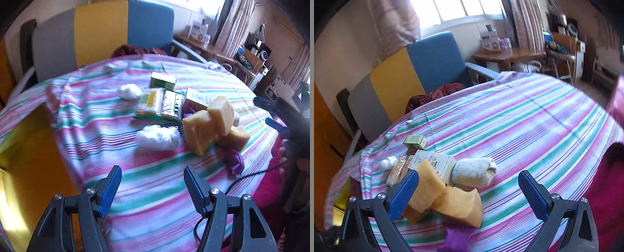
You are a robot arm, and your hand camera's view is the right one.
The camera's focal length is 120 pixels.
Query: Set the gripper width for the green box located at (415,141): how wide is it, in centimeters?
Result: 4
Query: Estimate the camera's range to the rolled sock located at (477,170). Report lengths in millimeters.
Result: 195
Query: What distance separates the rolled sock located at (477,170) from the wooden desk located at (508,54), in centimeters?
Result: 96
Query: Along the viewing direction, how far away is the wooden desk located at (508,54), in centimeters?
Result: 76
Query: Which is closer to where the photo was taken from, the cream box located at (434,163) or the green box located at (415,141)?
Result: cream box
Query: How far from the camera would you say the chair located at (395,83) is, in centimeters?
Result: 73
